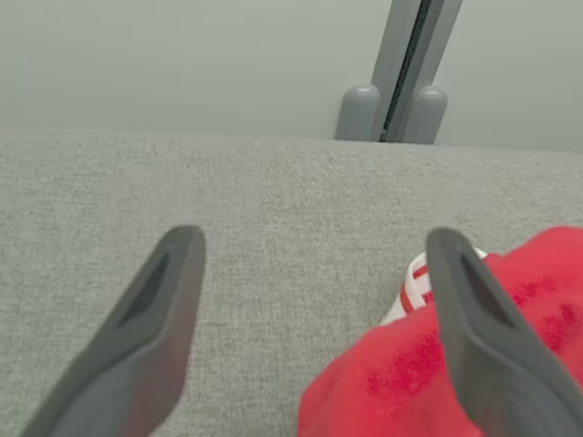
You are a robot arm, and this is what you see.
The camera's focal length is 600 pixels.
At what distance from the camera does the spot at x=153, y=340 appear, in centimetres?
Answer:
8.1 centimetres
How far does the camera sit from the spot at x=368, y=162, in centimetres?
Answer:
30.5 centimetres
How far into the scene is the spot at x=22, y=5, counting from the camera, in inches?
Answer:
20.2 inches
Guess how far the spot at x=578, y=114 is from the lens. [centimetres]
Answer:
64.8 centimetres
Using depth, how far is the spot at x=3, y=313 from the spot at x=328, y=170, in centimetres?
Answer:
15.6 centimetres
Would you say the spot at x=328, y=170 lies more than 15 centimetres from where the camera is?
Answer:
yes
